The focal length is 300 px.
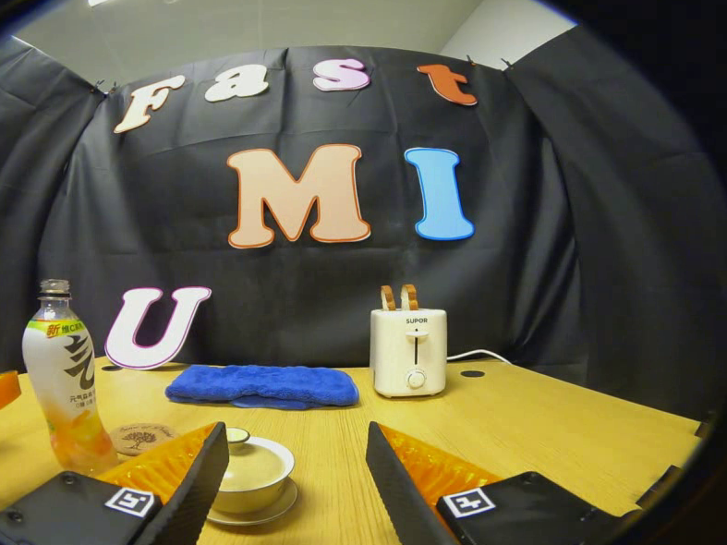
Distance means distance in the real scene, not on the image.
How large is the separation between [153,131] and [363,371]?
126.7 cm

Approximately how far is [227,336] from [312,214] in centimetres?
46.7

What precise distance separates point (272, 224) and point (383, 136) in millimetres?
494

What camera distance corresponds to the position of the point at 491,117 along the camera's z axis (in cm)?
89.0

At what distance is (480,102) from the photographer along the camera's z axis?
2.997 ft

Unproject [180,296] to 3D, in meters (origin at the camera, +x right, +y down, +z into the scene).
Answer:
(-0.527, 0.072, 0.736)

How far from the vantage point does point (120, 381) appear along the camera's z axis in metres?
0.43

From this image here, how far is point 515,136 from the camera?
2.802 ft

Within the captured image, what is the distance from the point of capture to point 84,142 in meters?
0.80

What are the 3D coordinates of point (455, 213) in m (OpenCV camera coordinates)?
(0.273, -0.195, 0.822)

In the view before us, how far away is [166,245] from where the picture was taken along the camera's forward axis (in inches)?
30.10

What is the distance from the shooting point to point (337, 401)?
0.43 m

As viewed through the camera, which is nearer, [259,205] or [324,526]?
[324,526]

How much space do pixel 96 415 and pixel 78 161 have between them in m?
1.43

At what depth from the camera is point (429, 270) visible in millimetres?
806

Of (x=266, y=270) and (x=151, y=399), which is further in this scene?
(x=266, y=270)

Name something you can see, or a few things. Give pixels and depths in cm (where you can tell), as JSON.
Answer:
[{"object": "folded blue towel", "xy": [261, 385], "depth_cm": 42.9}, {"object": "table", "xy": [543, 421], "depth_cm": 30.9}, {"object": "round coaster", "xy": [140, 438], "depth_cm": 21.5}, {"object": "uncapped water bottle", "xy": [66, 380]}, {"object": "pale yellow lidded teacup", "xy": [253, 467], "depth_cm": 14.6}, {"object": "white toaster", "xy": [409, 353], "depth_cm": 48.2}]

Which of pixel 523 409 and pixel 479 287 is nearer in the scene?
pixel 523 409
